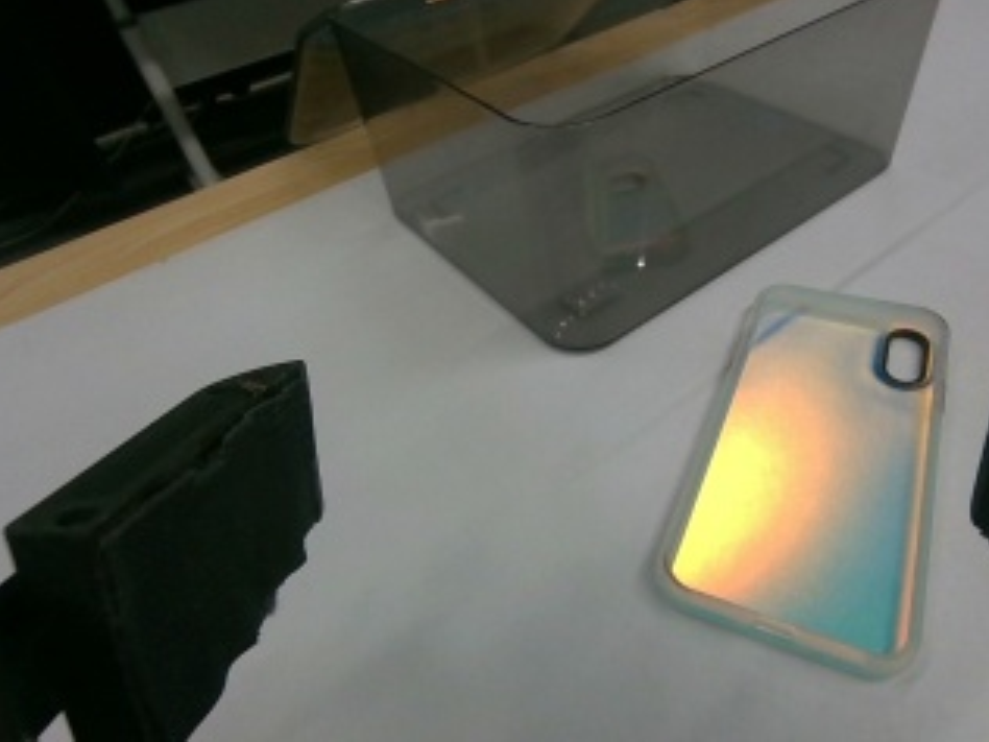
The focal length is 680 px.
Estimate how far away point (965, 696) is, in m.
0.18
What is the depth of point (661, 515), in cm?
22.4
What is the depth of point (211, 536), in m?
0.07
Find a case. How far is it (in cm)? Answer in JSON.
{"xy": [796, 533], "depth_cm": 21.4}
